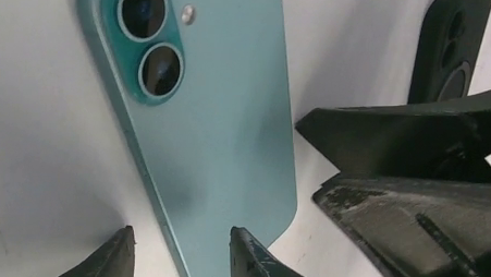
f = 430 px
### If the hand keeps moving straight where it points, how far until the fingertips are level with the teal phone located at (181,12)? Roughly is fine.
Around 0.04 m forward.

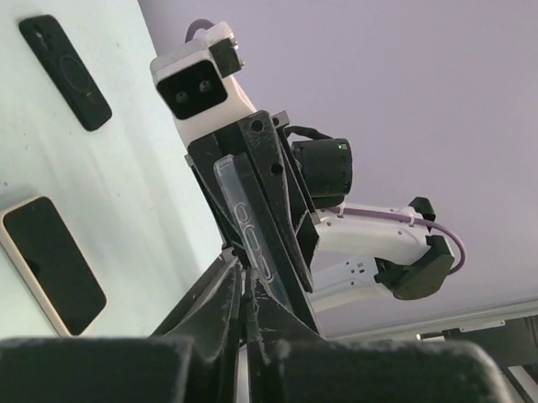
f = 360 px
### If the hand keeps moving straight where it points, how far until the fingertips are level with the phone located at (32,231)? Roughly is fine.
Around 0.14 m forward.

